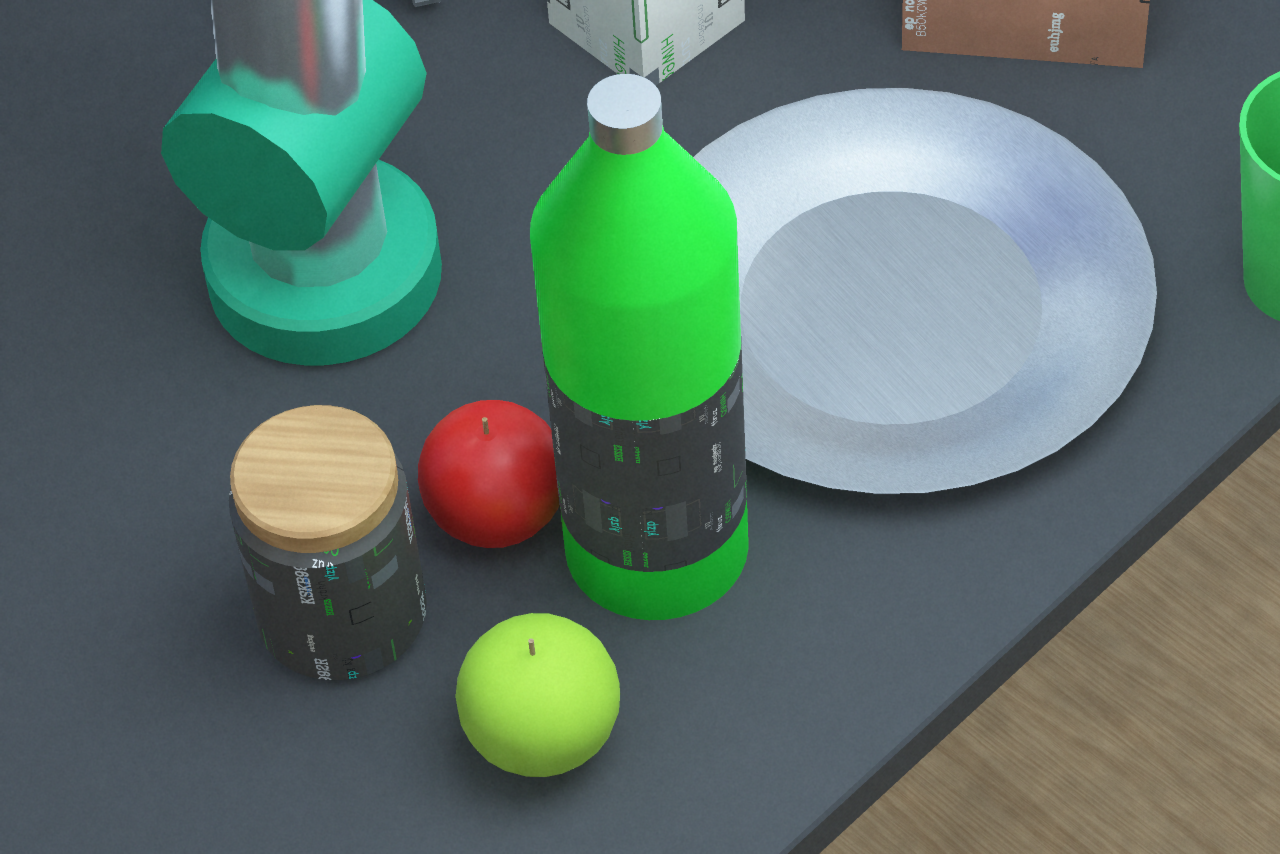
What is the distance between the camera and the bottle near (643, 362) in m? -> 1.43
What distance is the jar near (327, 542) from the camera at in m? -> 1.49
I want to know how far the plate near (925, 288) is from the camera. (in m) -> 1.70
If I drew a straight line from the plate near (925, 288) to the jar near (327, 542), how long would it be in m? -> 0.37
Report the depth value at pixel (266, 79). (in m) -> 1.55
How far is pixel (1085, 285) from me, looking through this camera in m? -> 1.68
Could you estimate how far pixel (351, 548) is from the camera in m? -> 1.50
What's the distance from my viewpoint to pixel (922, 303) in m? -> 1.69
